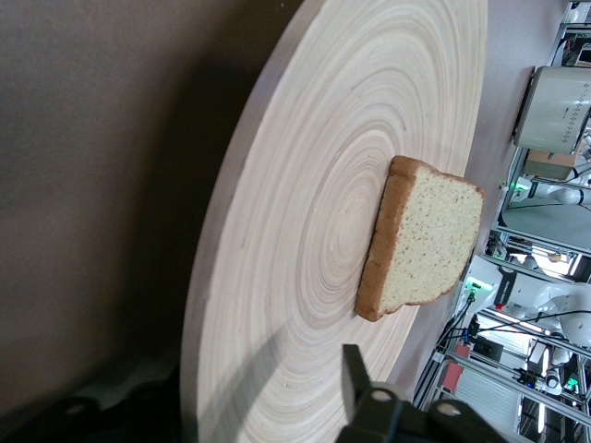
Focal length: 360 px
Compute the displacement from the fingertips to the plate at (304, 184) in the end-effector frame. 13 millimeters right / 80 millimeters up / 8 millimeters back.
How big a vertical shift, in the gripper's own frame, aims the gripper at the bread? 41 millimeters up.
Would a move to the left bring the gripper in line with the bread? No.
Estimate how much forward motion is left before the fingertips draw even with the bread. 108 millimeters.
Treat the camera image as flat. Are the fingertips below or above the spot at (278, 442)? Above.
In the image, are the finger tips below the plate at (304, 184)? Yes.
